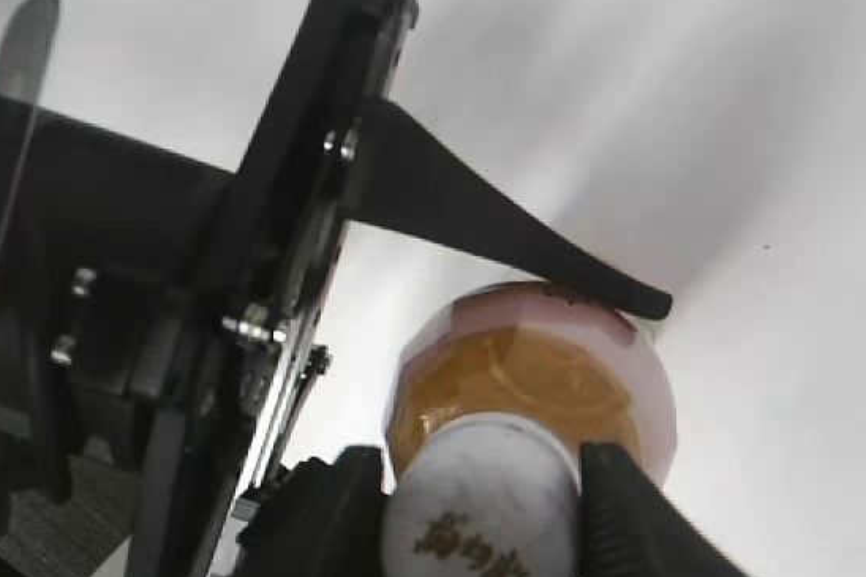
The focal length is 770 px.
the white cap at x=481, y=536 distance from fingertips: 0.01 meters
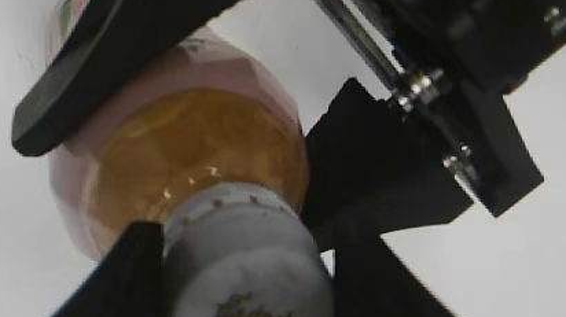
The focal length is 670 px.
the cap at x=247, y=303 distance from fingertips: 0.01 meters
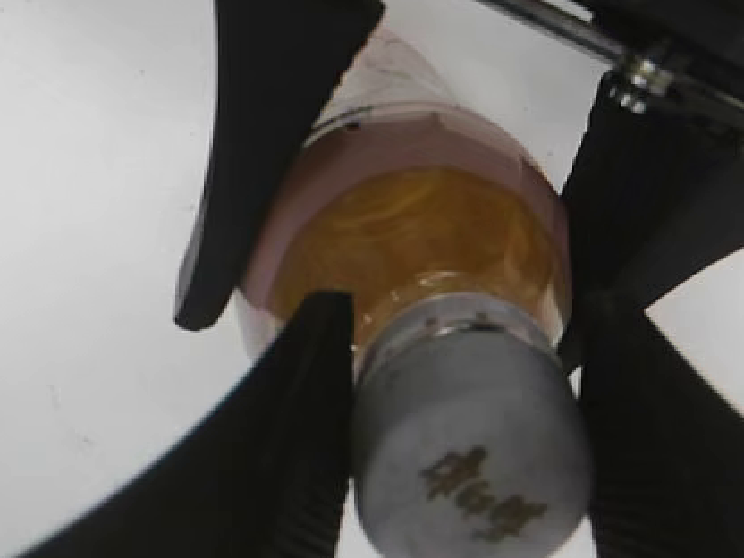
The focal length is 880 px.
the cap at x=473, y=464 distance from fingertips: 0.02 meters
